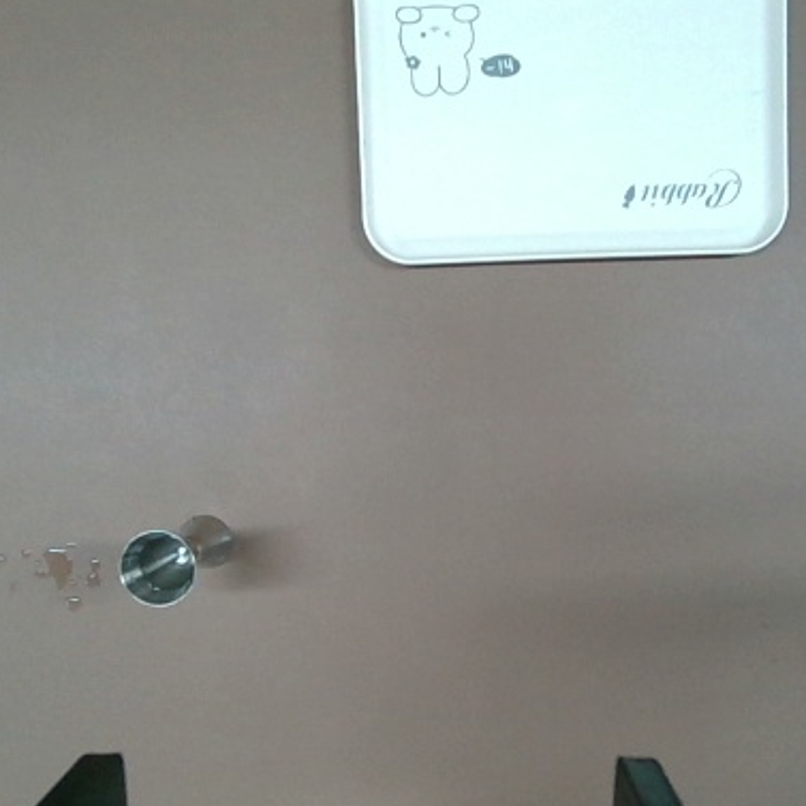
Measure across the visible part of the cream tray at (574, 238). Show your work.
True size ≈ 31.1 cm
Edge pixels: (358, 118), (787, 118)
Size in pixels = 787 - 358 = 429 px
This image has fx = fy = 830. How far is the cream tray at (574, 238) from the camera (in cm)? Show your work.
Depth = focal length × true size / size in pixels = 830 × 31.1 / 429 = 60.2 cm
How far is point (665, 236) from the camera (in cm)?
60.3
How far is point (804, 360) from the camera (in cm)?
61.7
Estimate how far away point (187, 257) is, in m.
0.605
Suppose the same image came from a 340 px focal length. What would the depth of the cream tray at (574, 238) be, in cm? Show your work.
Depth = focal length × true size / size in pixels = 340 × 31.1 / 429 = 24.6 cm
